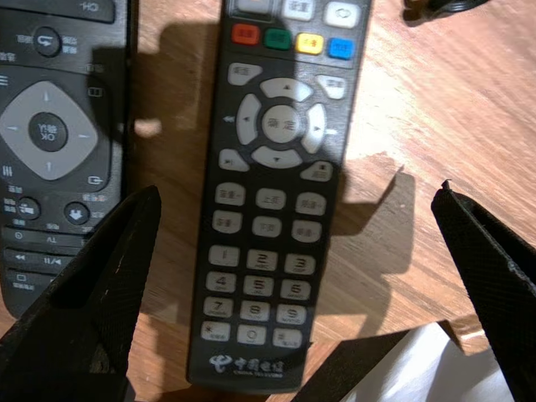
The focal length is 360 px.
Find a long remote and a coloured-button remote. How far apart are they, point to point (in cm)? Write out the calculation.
Long remote: at (47, 134), depth: about 11.9 cm
Coloured-button remote: at (267, 223), depth: about 13.0 cm
Difference in the image plane: about 7.9 cm
Depth difference = 13.0 - 11.9 = 1.1 cm
Straight-line distance = sqrt(difference in the image plane^2 + depth difference^2) = sqrt(7.9^2 + 1.1^2) = 8.0 cm
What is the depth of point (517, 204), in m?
0.15
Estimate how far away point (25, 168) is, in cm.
12.2
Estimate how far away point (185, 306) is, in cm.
16.2
